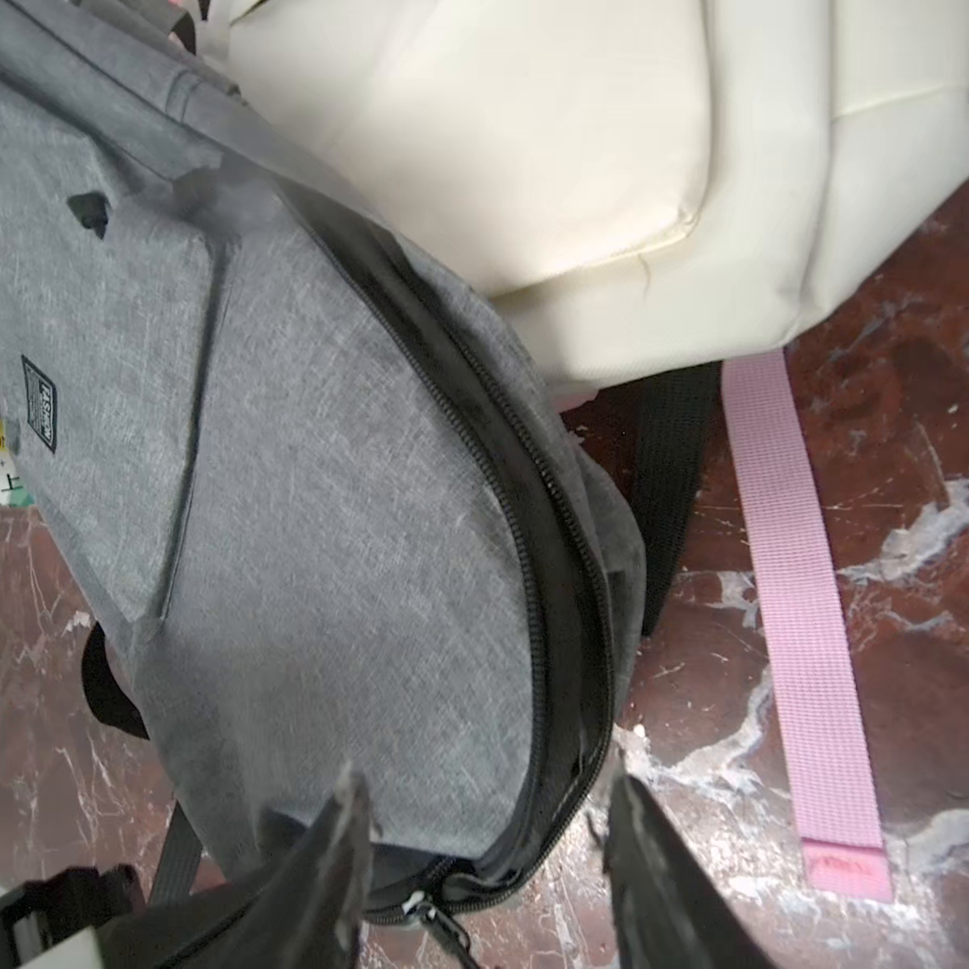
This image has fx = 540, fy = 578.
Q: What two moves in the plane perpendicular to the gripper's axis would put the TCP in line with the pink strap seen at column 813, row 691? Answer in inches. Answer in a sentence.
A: You'd move 4.6 inches right and 2.4 inches down.
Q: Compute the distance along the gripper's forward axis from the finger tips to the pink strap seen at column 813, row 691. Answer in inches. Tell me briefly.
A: Still 3.3 inches.
